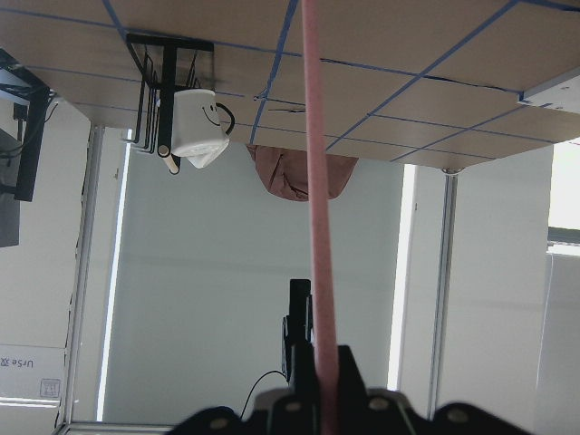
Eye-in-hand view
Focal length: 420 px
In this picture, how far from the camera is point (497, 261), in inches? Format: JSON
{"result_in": 99.2}
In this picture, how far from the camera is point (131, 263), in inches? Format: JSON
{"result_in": 87.6}
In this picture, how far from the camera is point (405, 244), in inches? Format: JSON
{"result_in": 96.3}
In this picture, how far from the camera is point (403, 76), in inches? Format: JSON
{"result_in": 27.9}
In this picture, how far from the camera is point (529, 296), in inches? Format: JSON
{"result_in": 100.4}
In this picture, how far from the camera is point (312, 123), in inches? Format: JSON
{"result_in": 6.7}
